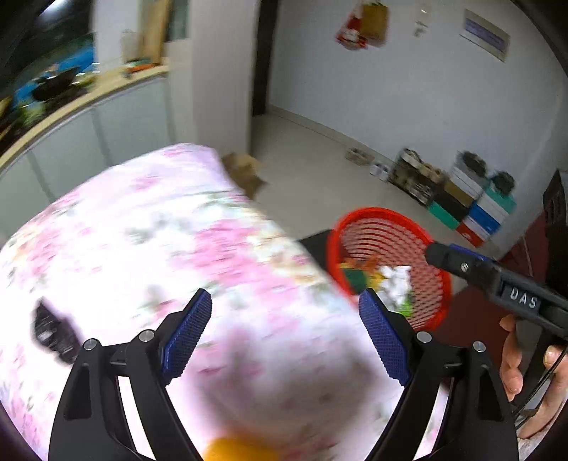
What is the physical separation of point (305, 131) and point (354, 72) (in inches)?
30.51

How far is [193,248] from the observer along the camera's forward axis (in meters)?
0.22

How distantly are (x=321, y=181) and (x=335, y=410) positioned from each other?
143.4cm

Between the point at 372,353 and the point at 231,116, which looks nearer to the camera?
the point at 372,353

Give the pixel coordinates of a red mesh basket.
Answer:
(437,280)

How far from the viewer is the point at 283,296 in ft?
0.66

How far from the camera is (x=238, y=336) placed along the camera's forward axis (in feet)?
0.57

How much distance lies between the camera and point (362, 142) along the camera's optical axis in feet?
5.86

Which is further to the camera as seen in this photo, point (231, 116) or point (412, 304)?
point (231, 116)

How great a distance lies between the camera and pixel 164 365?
0.196 feet

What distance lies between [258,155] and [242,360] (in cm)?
159.1

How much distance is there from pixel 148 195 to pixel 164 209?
46 mm

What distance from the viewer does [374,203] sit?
1.39 meters

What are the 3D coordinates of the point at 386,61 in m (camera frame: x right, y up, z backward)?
(0.802, 1.356, -1.156)

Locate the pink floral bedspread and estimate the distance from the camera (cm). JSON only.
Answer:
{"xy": [160, 231], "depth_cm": 22.9}

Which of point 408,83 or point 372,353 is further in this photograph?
point 408,83

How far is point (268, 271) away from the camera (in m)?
0.22

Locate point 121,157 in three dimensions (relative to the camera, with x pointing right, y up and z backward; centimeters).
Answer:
(-80.6, 38.8, -81.6)

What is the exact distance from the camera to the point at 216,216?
0.25m
